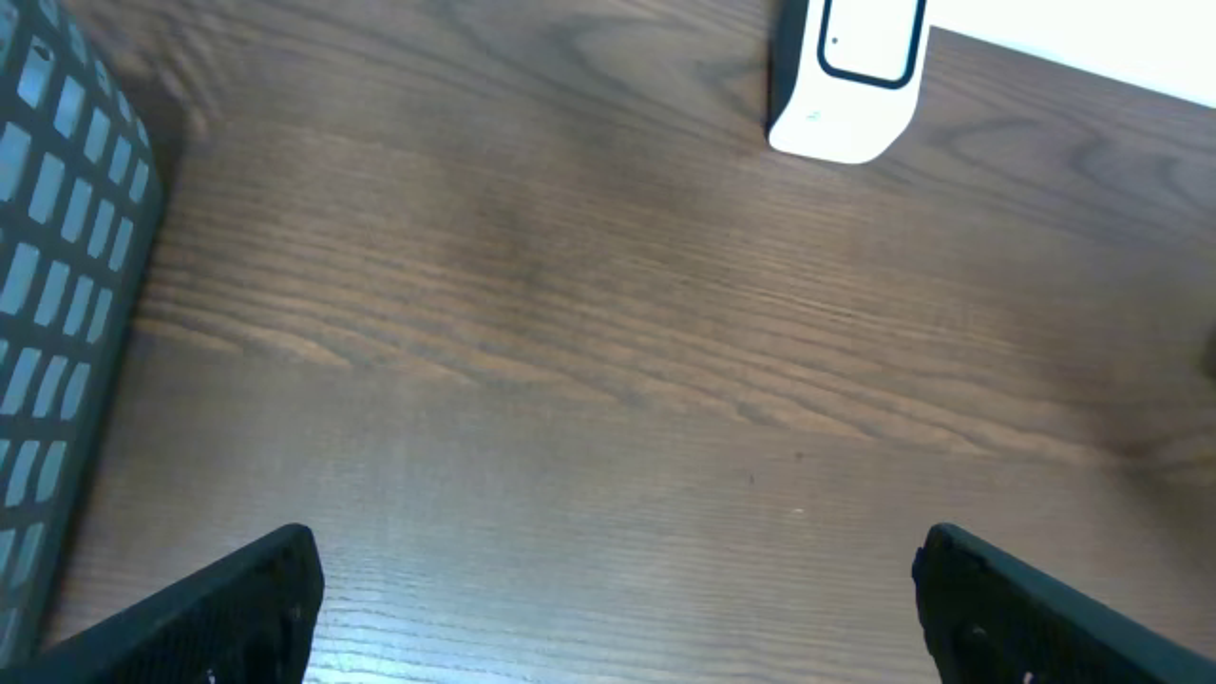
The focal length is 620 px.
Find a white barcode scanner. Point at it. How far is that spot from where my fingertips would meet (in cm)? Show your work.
Where the fingertips would meet: pixel (607, 561), depth ≈ 9.5 cm
White barcode scanner: pixel (846, 40), depth ≈ 39.9 cm
Forward = object depth − fingertip depth = 39.9 − 9.5 = 30.4 cm
Right of the fingertips ≈ 15.3 cm
Down from the fingertips ≈ -23.1 cm
Distance = √(forward² + right² + down²) = √(30.4² + 15.3² + (-23.1)²) = 41.1 cm
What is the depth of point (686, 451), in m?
0.40
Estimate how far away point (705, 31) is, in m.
0.46
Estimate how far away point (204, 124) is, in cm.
36.9
